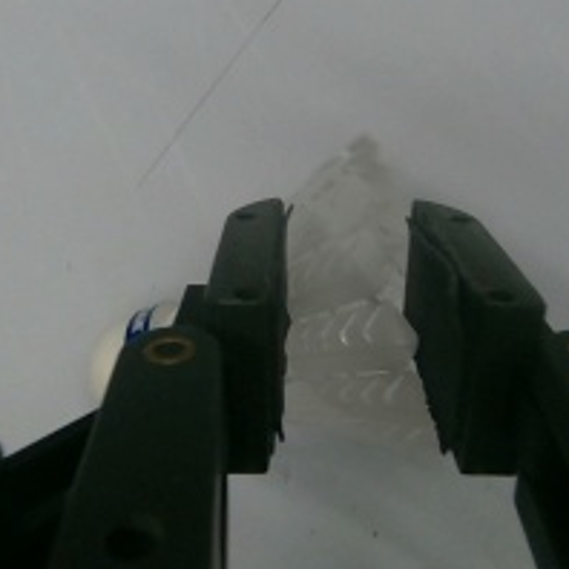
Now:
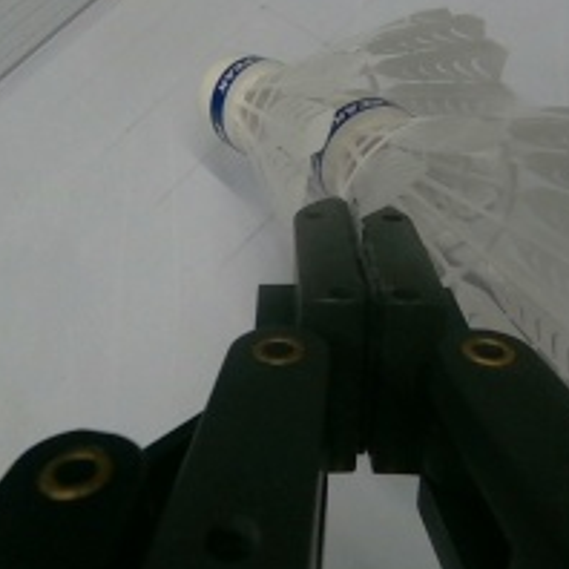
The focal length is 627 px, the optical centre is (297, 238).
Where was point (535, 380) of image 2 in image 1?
on the gripper
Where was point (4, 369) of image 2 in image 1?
out of view
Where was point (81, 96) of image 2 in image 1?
out of view
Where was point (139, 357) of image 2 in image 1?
out of view
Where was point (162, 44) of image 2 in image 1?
out of view
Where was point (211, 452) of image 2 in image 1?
on the gripper
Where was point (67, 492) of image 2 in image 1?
on the gripper
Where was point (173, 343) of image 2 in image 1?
out of view
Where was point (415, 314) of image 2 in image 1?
on the gripper
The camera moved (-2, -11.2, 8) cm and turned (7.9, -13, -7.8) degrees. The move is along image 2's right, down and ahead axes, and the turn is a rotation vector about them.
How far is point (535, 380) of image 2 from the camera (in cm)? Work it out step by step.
Same point in image 1: it moves with the camera, so can't triangulate
Estimated depth ≈ 6.8 cm
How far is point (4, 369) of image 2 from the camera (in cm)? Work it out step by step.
Same point in image 1: out of view, so can't triangulate
Estimated depth ≈ 17.0 cm
